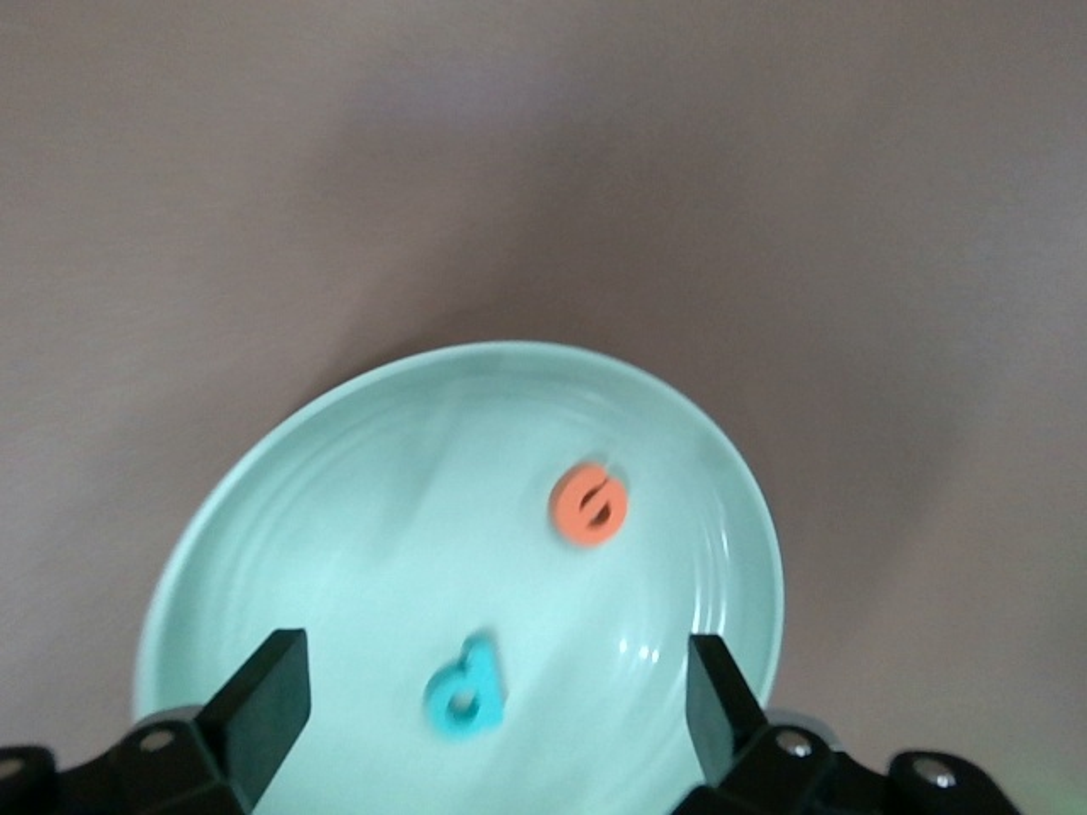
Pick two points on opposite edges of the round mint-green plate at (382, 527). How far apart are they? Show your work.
True size ~ 18.9 cm
Edges: (162, 578), (780, 578)
Apparent size = 780 - 162 = 618 px
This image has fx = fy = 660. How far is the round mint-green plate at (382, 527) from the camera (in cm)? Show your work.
Distance from the camera = focal length * true size / apparent size = 660 * 18.9 / 618 = 20.2 cm
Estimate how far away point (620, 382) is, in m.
0.201
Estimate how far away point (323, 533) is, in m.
0.199
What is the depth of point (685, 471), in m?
0.221
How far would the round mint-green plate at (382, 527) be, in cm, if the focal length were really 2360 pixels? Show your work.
Distance from the camera = focal length * true size / apparent size = 2360 * 18.9 / 618 = 72.2 cm
